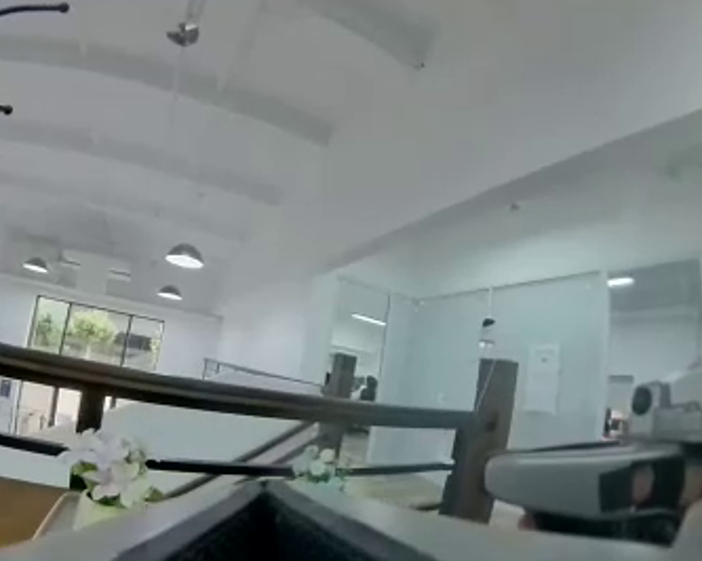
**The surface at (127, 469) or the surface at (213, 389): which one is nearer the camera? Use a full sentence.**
Of the surface at (127, 469) and the surface at (213, 389), the shallower in depth is the surface at (127, 469).

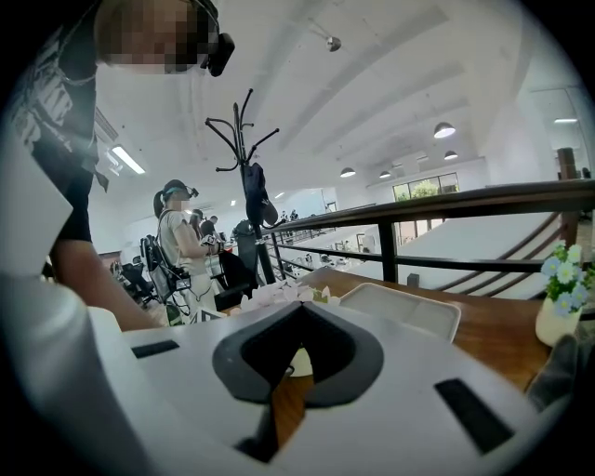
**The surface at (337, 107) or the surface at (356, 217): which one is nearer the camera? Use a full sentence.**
Of the surface at (337, 107) and the surface at (356, 217), the shallower in depth is the surface at (356, 217).

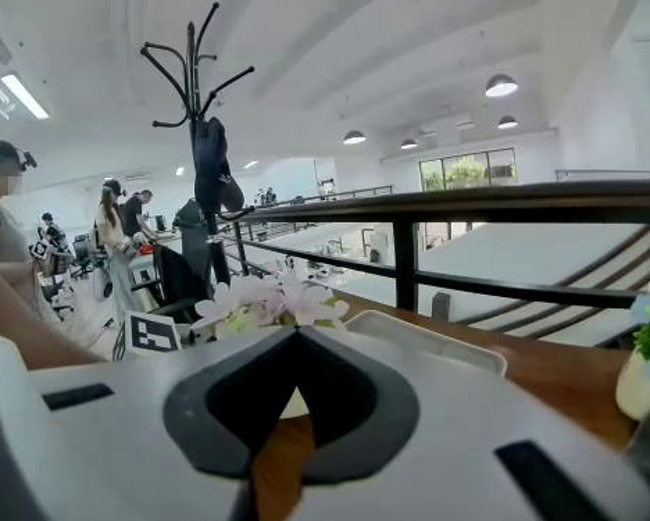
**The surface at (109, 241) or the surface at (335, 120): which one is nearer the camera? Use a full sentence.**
Of the surface at (109, 241) and the surface at (335, 120), the shallower in depth is the surface at (109, 241).

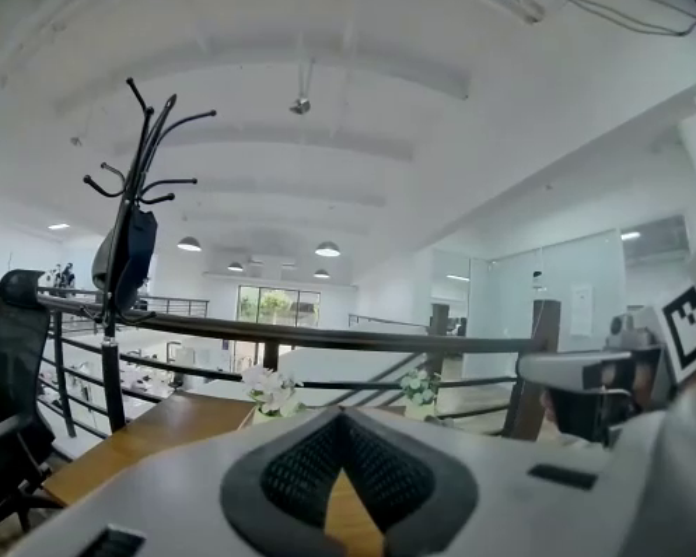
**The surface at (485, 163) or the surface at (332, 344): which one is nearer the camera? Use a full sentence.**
Of the surface at (485, 163) and the surface at (332, 344), the shallower in depth is the surface at (332, 344).

